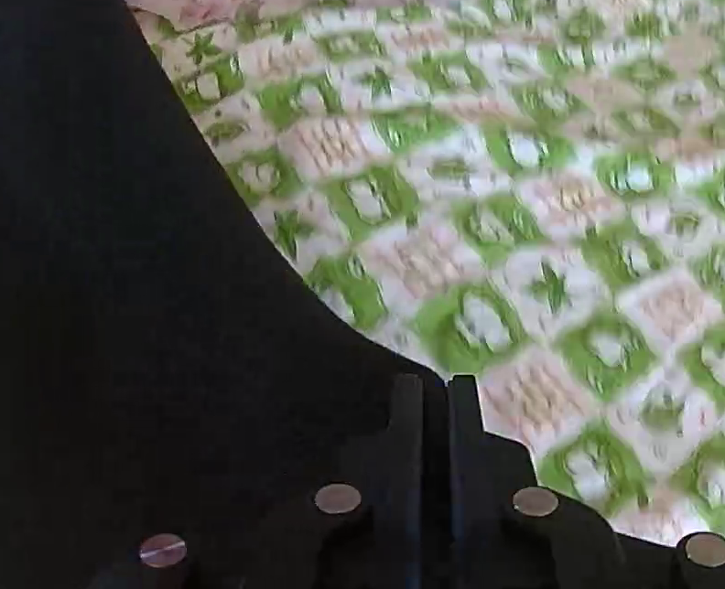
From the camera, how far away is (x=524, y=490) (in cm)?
8.0

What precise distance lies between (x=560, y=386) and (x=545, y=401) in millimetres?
11

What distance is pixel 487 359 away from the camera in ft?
0.747

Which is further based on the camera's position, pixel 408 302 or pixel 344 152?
pixel 344 152

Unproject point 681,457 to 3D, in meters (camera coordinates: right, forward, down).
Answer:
(0.133, 0.206, 0.073)

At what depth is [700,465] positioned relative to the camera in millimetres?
204

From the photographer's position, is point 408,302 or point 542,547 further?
point 408,302

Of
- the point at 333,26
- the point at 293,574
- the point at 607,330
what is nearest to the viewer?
the point at 293,574

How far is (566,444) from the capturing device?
208mm

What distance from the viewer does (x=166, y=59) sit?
306mm

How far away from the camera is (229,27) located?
12.84 inches

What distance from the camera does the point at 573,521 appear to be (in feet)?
0.237

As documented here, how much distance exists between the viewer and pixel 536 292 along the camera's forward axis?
0.249 m

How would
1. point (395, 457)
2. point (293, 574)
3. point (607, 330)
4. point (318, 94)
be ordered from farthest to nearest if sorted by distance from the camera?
1. point (318, 94)
2. point (607, 330)
3. point (395, 457)
4. point (293, 574)

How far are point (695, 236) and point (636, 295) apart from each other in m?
0.062

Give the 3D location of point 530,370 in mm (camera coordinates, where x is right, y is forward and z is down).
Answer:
(69, 226, 33)

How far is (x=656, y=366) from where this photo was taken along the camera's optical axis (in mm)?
231

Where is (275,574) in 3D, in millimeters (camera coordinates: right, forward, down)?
(-12, 66, 37)

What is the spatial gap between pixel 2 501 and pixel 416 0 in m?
0.391

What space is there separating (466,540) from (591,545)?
1.8 cm

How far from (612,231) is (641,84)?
148 millimetres

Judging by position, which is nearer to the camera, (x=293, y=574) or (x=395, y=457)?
(x=293, y=574)

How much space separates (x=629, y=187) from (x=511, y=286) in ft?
0.342
